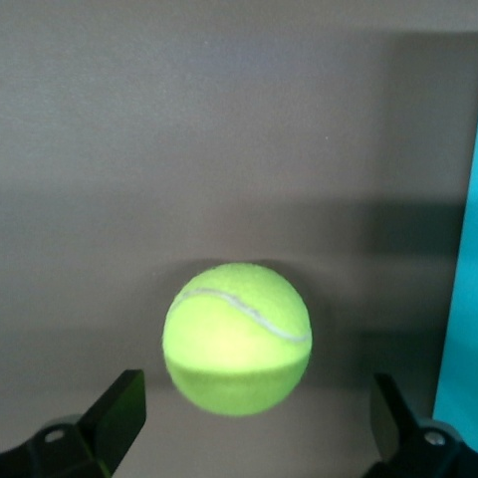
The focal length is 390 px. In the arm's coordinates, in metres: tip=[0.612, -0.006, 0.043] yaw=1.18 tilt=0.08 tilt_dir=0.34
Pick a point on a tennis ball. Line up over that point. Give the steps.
Tennis ball: at (238, 336)
Where the gripper would land: (260, 380)
Offset right in the picture ≈ -0.008 m
Offset up in the picture ≈ 0.027 m
Picture right, in the arm's axes = (cos(yaw), sin(yaw)) = (cos(1.18), sin(1.18)) = (0.381, 0.925)
Picture up, in the arm's axes = (-sin(yaw), cos(yaw)) = (-0.925, 0.381)
Move = offset right · picture right + offset up · picture up = -0.008 · (0.381, 0.925) + 0.027 · (-0.925, 0.381) = (-0.028, 0.003) m
Target = tip + move = (0.612, -0.006) + (-0.028, 0.003) = (0.584, -0.003) m
Length of the move = √((-0.028)² + 0.003²) = 0.028 m
Lined up before moving (within 0.02 m)? 0.028 ≥ 0.02, so no
